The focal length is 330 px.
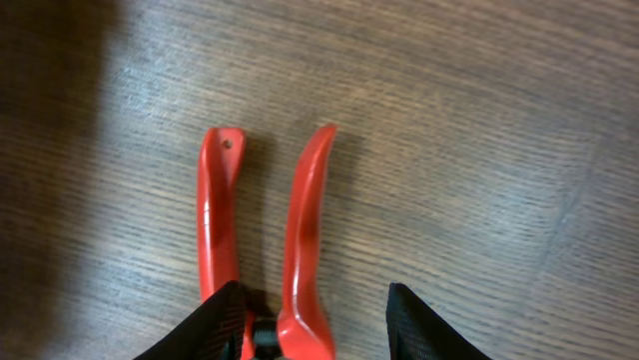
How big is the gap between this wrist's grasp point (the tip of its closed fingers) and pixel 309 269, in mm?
23

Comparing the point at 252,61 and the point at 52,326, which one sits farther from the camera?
the point at 52,326

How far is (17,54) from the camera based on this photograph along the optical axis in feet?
0.404

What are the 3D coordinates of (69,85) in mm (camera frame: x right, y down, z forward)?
(-96, -36, 124)

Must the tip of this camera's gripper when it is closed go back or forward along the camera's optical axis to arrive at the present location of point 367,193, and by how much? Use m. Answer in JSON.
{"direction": "forward", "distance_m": 0.031}

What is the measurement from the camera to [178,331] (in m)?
0.064

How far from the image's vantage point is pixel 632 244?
0.126m

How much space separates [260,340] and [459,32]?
0.137m

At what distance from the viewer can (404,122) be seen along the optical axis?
0.398ft

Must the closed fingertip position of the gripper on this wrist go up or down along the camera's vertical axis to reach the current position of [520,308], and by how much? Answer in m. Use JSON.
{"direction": "down", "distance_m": 0.018}

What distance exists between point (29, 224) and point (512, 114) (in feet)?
0.651

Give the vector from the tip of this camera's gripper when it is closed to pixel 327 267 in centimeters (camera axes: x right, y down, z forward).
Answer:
(0.5, 0.1, 3.7)

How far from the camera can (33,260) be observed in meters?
0.137

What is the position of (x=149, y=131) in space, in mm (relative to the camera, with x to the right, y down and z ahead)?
(-65, -18, 126)

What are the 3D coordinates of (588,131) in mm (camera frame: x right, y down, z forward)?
(101, -18, 119)

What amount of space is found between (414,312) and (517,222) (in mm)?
78

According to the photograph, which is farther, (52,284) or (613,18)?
(52,284)

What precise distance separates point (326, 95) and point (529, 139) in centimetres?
7.8

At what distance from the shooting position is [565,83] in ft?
0.383

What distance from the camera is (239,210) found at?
13.0 centimetres

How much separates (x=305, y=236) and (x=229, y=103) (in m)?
0.057

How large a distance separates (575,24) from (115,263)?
0.199m

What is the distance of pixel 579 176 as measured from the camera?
12.2 centimetres

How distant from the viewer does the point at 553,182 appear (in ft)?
0.403

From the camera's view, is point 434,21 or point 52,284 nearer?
point 434,21
